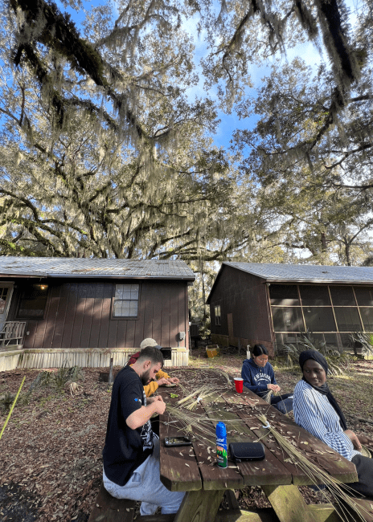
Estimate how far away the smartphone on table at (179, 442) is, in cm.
179.2
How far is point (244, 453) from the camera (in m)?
1.58
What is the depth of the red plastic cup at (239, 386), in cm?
309.8
